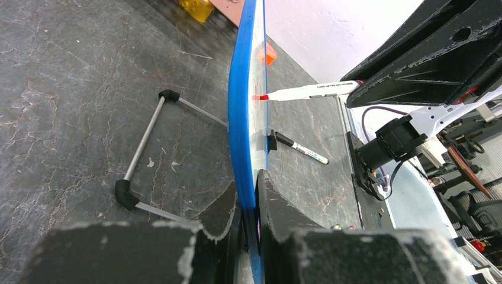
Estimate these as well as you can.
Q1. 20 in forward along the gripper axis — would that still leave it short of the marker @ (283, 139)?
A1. no

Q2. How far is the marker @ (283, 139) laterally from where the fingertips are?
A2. right 1.9 in

